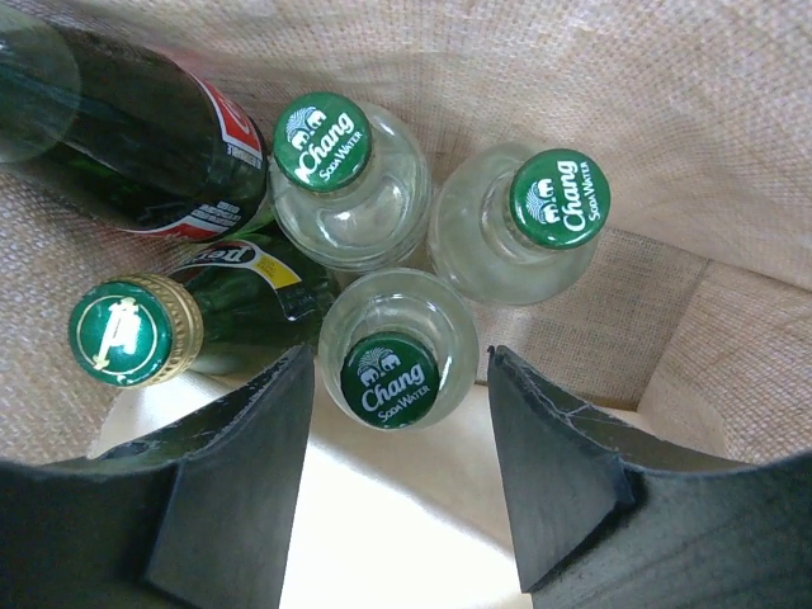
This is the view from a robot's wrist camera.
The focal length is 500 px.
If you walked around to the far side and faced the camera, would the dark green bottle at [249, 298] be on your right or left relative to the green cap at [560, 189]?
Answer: Right
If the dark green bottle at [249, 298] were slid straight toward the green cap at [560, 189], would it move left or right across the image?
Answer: Right
